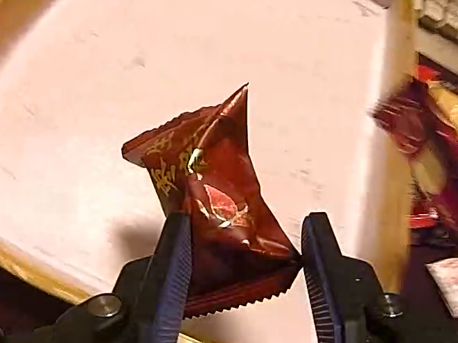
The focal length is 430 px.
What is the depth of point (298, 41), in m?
0.30
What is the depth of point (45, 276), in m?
0.14
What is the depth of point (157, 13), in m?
0.27
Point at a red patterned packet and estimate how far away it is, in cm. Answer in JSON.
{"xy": [195, 158], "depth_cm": 12.2}
